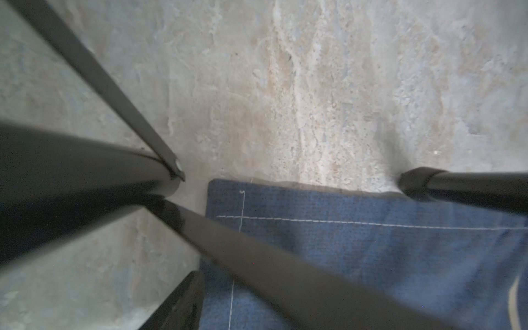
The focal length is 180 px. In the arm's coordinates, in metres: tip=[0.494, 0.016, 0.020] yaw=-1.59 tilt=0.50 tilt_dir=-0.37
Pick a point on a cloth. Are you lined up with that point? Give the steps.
Cloth: at (442, 255)
Going straight down, the gripper lands at: (257, 268)
Error right in the image ≈ 0.118 m
Error up in the image ≈ -0.001 m
Image right, in the arm's axes = (cos(yaw), sin(yaw)) = (cos(-1.59), sin(-1.59)) = (-0.019, -1.000)
Image up, in the arm's axes = (-sin(yaw), cos(yaw)) = (1.000, -0.019)
Move = error right × image right + error up × image up = 0.118 × (-0.019, -1.000) + (-0.001) × (1.000, -0.019) = (-0.003, -0.118) m
Target = tip + move = (0.494, 0.016) + (-0.003, -0.118) = (0.491, -0.102) m
Distance to move = √((-0.003)² + (-0.118)²) = 0.118 m
Lined up (within 0.02 m)? 0.118 ≥ 0.02, so no
